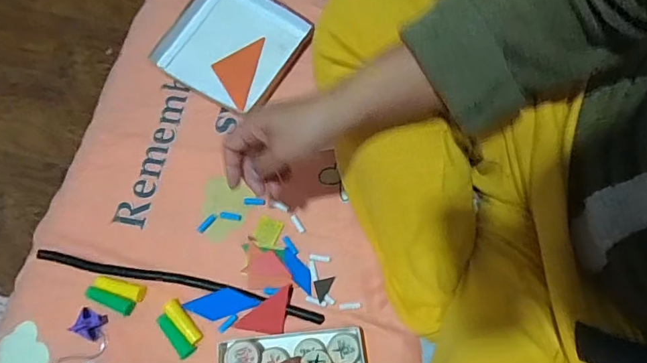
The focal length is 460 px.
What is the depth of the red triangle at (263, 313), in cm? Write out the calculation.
Endpoints: (234, 329), (292, 286)
True span ~ 8.4 cm
Span in the image = sqrt((292 - 234)**2 + (329 - 286)**2) = 72 px
Distance = focal length * true span / span in the image = 460 * 8.4 / 72 = 53.7 cm
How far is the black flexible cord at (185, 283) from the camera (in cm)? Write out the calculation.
Endpoints: (37, 250), (323, 315)
True span ~ 35.0 cm
Span in the image = sqrt((323 - 37)**2 + (315 - 250)**2) = 293 px
Distance = focal length * true span / span in the image = 460 * 35.0 / 293 = 54.9 cm
